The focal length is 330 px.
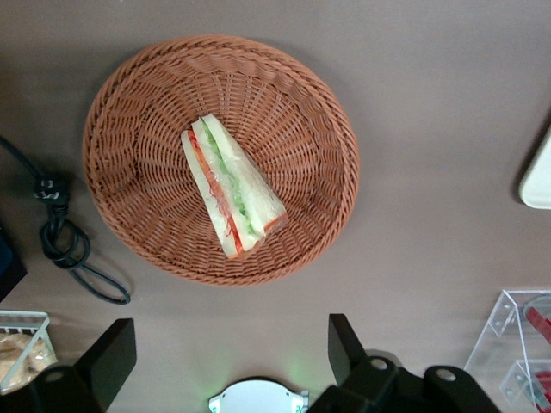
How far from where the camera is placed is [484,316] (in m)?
0.562

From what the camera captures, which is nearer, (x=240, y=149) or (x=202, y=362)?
(x=240, y=149)

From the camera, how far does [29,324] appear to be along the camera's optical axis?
0.524 metres

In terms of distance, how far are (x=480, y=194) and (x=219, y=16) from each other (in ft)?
1.263

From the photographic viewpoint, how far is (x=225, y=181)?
1.062ft

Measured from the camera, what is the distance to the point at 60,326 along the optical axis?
55.6 centimetres

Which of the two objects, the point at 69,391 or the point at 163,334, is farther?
the point at 163,334

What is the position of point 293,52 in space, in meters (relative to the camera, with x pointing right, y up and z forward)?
(0.016, 0.164, 0.345)

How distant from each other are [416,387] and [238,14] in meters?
0.343

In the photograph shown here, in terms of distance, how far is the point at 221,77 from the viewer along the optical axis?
0.345 metres

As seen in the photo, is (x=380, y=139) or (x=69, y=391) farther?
(x=380, y=139)

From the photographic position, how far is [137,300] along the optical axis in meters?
0.527

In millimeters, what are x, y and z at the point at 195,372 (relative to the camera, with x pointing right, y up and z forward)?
(-155, -306, 627)

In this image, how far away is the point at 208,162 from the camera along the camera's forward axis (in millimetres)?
335

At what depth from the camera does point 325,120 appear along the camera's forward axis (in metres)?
0.335

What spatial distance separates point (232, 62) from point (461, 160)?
0.983ft

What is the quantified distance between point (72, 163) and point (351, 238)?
373 millimetres
